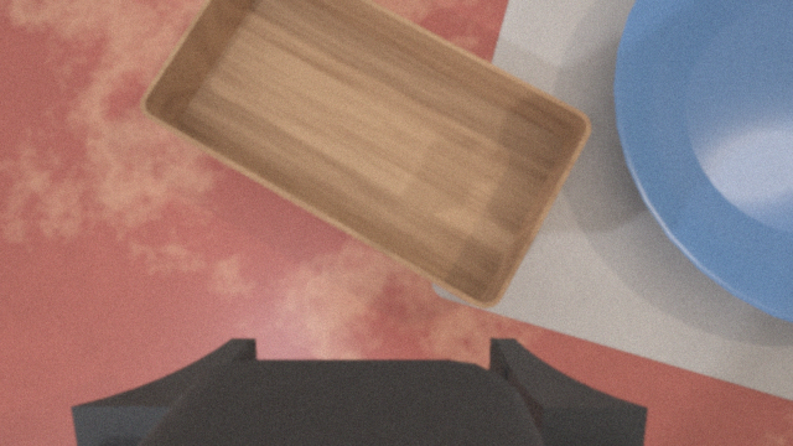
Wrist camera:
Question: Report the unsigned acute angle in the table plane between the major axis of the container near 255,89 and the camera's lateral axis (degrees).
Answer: 30

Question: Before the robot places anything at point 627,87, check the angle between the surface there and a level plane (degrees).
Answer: 27

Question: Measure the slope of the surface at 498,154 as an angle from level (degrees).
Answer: 0

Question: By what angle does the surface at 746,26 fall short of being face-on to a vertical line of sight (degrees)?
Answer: 0

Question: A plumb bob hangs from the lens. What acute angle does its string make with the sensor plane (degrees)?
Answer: 83

